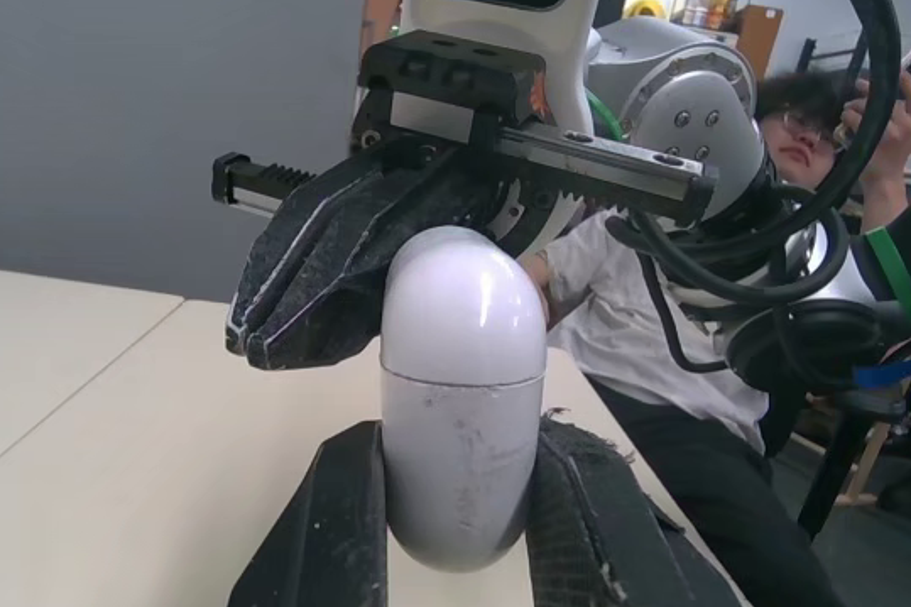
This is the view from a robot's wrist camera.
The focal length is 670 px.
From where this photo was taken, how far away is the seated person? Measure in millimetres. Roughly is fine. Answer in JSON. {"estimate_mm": 1006}
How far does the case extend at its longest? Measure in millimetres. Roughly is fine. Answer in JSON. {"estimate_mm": 44}
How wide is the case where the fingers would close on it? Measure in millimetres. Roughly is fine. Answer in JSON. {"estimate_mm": 20}
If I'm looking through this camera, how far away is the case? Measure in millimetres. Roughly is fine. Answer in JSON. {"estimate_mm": 78}
